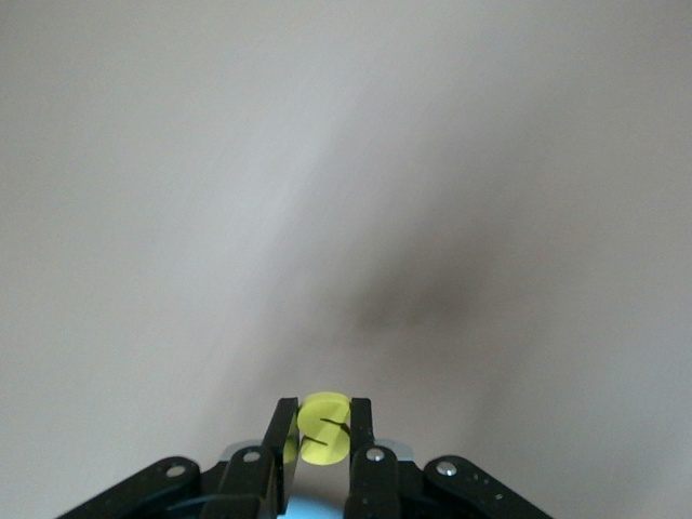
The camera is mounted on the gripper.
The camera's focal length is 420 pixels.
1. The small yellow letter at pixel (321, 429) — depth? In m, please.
0.142 meters
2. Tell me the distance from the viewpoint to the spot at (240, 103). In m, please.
0.236 meters
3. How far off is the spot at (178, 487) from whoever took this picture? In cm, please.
10.4 centimeters
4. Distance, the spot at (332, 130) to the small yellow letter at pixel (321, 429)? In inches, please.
6.5 inches
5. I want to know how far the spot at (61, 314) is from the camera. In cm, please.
24.9 centimeters
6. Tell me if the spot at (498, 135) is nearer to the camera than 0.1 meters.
no
